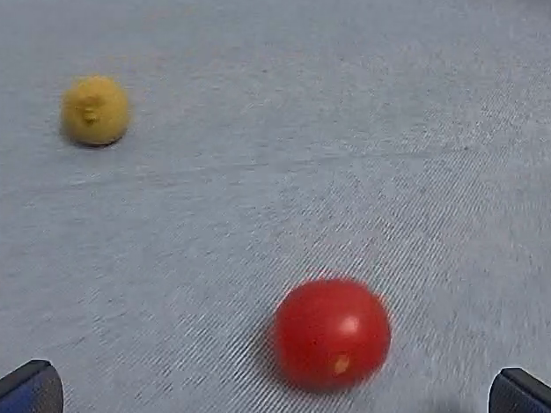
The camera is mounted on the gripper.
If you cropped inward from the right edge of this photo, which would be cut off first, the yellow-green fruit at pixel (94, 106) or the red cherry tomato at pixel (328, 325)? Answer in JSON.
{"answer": "the red cherry tomato"}
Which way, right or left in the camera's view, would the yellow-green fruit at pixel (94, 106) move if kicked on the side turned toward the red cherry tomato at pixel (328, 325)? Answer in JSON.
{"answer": "left"}
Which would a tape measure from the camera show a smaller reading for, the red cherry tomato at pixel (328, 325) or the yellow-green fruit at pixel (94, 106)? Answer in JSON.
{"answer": "the red cherry tomato"}
